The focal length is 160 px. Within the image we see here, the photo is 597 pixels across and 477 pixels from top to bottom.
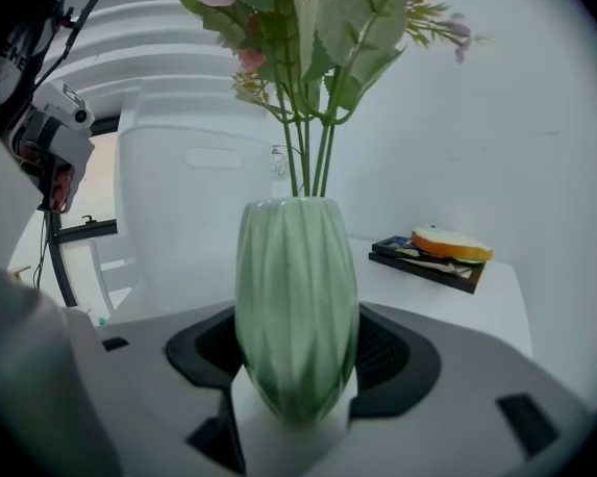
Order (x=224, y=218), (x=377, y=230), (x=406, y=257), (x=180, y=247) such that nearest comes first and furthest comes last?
(x=180, y=247)
(x=224, y=218)
(x=406, y=257)
(x=377, y=230)

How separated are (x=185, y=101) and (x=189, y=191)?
120.8 centimetres

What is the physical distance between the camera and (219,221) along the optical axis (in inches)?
8.34

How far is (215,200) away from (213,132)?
96 mm

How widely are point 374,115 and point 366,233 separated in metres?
0.370

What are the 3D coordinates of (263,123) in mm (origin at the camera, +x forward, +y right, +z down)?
(1013, -274, -879)

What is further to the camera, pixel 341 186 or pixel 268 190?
pixel 341 186

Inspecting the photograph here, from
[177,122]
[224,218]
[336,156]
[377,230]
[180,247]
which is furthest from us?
[177,122]

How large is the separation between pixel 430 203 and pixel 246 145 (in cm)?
41.2

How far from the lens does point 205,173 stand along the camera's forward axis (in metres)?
0.183

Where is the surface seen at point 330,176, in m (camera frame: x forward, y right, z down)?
(0.569, 0.125, -0.237)

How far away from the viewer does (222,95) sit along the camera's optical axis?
32.35 inches

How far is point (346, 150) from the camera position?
0.478 metres

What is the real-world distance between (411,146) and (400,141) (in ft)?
0.109

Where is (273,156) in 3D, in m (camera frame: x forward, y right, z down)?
(0.606, -0.106, -0.343)

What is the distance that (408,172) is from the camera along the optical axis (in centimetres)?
33.1

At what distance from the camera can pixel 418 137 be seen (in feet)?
0.929

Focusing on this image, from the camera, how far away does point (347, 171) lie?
1.632 feet

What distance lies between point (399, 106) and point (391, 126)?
2.36 inches

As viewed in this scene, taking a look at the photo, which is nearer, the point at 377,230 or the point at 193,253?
the point at 193,253

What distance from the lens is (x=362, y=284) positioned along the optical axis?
0.240m

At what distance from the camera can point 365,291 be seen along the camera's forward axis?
22.3 centimetres
